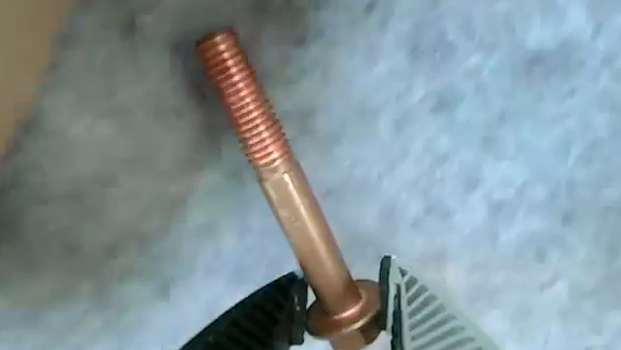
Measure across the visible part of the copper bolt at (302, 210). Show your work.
Actual size ≈ 7.5 cm
Edges: (230, 31), (358, 349)
Size in pixels = sqrt((358 - 230)^2 + (349 - 31)^2) = 343 px
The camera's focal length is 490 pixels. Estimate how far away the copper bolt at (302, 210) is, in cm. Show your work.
Distance from the camera = focal length * actual size / size in pixels = 490 * 7.5 / 343 = 10.7 cm
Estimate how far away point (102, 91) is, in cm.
10.0
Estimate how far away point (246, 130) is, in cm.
9.7
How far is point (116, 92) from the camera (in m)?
0.100
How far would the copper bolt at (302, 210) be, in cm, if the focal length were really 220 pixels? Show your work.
Distance from the camera = focal length * actual size / size in pixels = 220 * 7.5 / 343 = 4.8 cm
